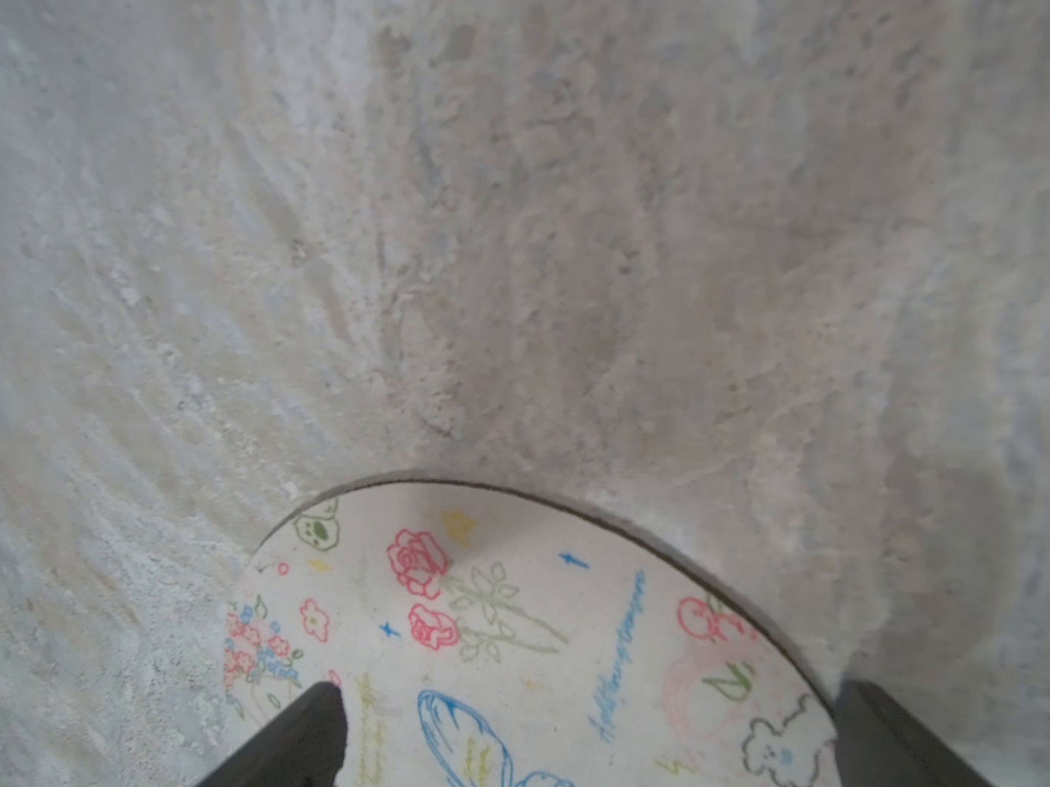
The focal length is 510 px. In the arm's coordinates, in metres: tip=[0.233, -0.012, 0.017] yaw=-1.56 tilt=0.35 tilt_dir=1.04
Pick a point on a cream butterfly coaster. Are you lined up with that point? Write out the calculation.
Cream butterfly coaster: at (528, 642)
Going straight down, the gripper lands at: (607, 664)
Offset right in the image ≈ -0.017 m
Offset up in the image ≈ 0.001 m
Image right, in the arm's axes = (cos(yaw), sin(yaw)) = (cos(-1.56), sin(-1.56)) = (0.011, -1.000)
Image up, in the arm's axes = (-sin(yaw), cos(yaw)) = (1.000, 0.011)
Move = offset right * image right + offset up * image up = -0.017 * (0.011, -1.000) + 0.001 * (1.000, 0.011) = (0.001, 0.017) m
Goal = tip + move = (0.233, -0.012) + (0.001, 0.017) = (0.234, 0.005) m
Length of the move = sqrt(0.001^2 + 0.017^2) = 0.017 m
Lined up (within 0.02 m)? 0.017 < 0.02, so yes
